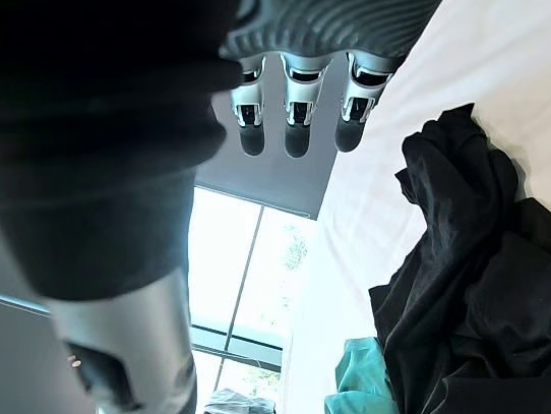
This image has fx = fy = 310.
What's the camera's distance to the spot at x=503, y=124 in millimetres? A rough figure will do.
256 millimeters

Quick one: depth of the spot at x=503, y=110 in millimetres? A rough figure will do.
260 millimeters

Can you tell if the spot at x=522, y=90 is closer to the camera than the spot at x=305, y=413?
Yes

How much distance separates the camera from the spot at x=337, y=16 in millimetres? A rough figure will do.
75 millimeters

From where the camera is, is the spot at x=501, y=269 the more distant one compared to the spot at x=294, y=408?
No

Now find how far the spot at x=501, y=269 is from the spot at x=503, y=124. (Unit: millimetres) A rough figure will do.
129 millimeters

